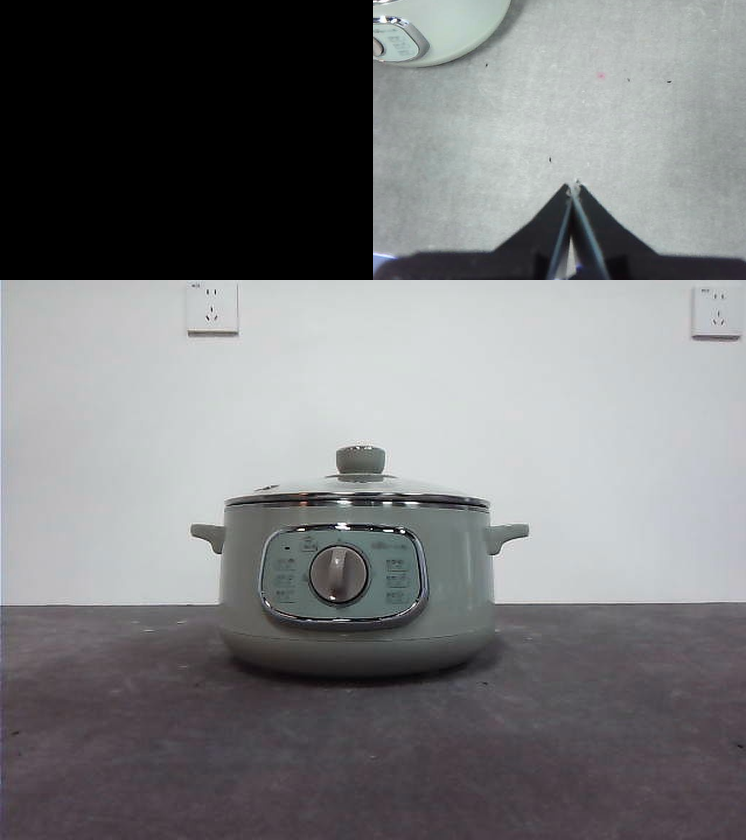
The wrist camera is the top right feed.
- how far is pixel (514, 93) from the pot located at (434, 11) in real life
- 133 mm
- Need depth of the pot located at (434, 11) from the camera.
- 355 mm
- What's the depth to pixel (652, 42)?
- 437 mm
- what's the real distance pixel (652, 42) to pixel (439, 200)
- 342 mm
- What is the distance between the camera and pixel (514, 93)?
- 433 mm
- How far is pixel (679, 44) to pixel (582, 65)?
- 135 mm
- Tell me how far into the scene pixel (679, 44) sits, measured from the camera.
- 432 mm
- How far from pixel (743, 175) is pixel (601, 62)?
- 223 mm
